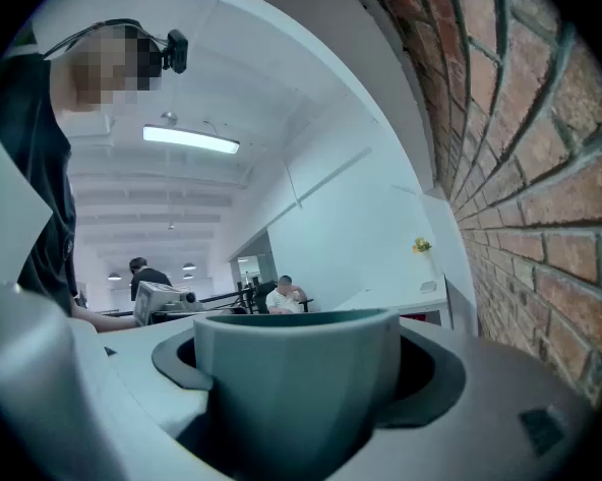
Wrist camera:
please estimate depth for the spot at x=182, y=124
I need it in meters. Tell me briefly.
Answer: 1.55 meters from the camera.
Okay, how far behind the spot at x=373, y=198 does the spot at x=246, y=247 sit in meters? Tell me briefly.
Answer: Approximately 2.63 meters.
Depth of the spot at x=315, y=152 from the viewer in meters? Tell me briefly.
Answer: I'd say 1.86 meters.
